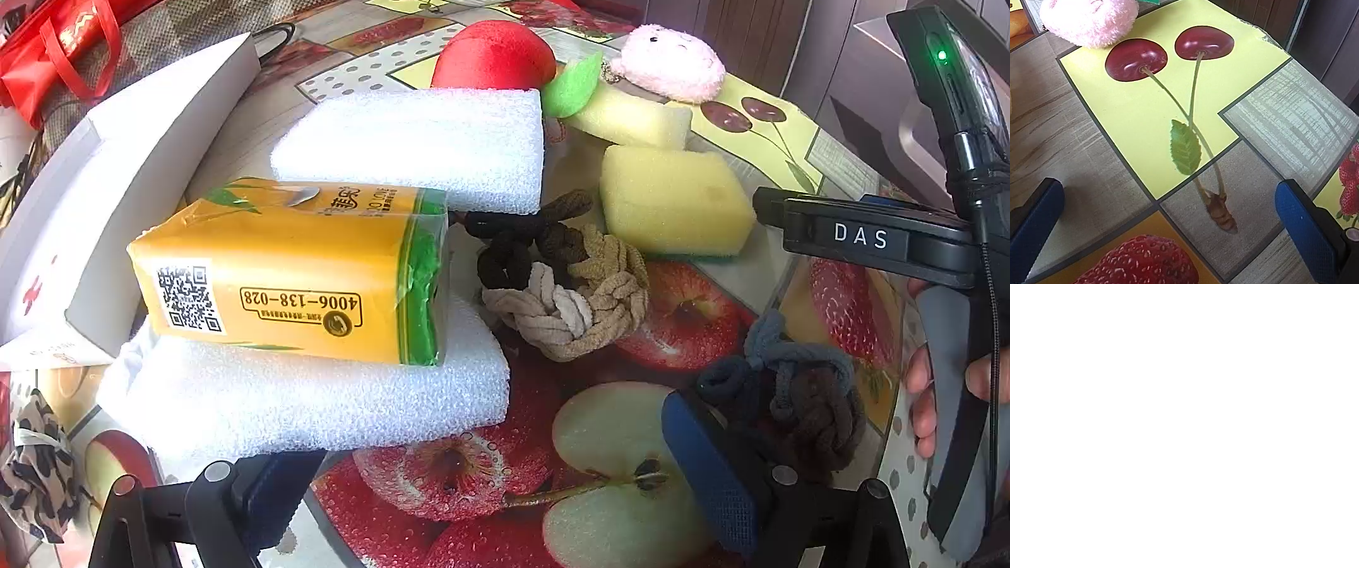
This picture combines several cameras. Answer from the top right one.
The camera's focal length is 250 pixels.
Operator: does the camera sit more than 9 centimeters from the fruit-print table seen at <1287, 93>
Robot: yes
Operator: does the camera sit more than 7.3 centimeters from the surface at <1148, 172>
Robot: yes
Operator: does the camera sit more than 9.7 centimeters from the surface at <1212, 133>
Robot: yes
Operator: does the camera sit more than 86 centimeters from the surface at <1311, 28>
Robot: no
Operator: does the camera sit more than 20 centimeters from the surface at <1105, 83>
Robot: no
